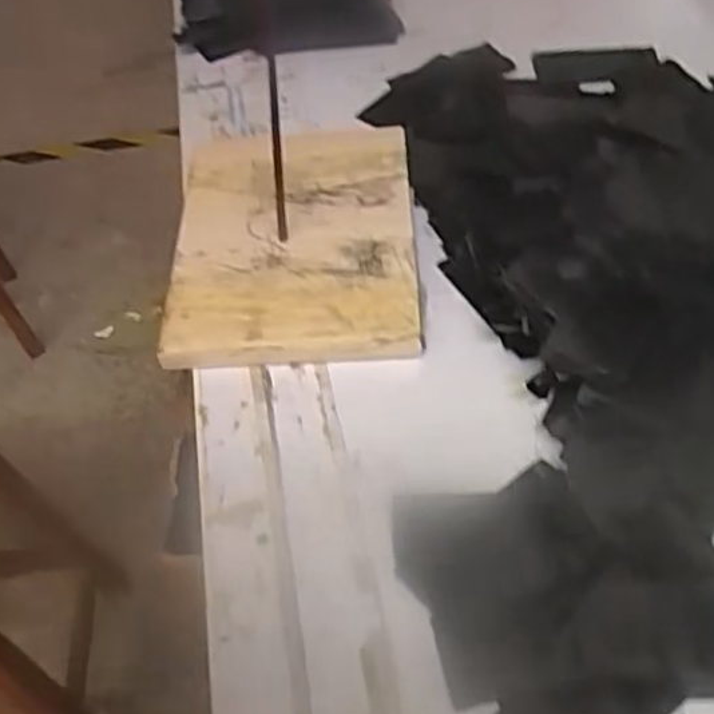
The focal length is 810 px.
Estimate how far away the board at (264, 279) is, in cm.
64.6
